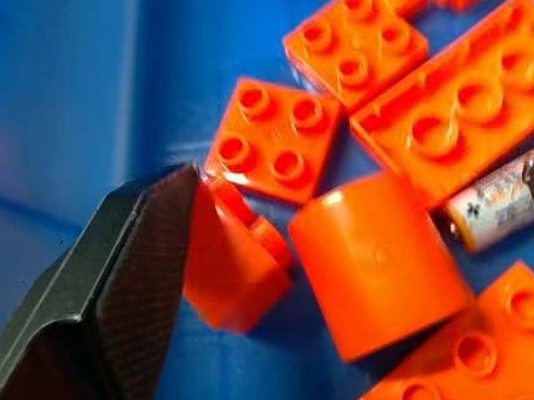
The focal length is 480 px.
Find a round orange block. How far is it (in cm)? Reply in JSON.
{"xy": [381, 264], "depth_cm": 9.5}
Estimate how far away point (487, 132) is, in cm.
12.3
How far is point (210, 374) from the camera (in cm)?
11.5
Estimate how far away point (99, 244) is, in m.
0.068
